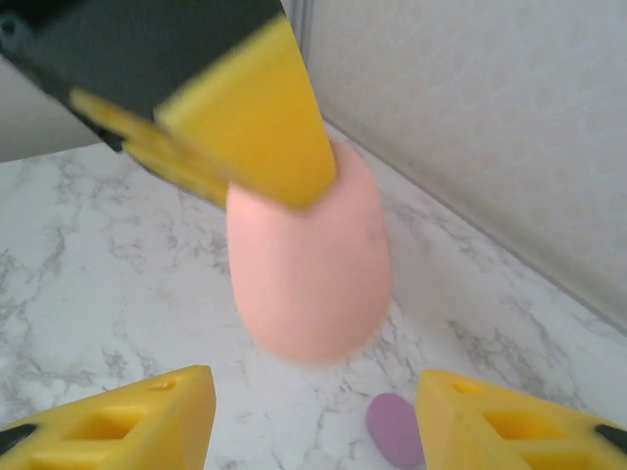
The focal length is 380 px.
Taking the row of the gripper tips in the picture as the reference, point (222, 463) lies below it.
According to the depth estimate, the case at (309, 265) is 8.8 centimetres from the camera.
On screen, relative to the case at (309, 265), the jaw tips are lower.
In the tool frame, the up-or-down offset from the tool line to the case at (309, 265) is 2.8 centimetres up.
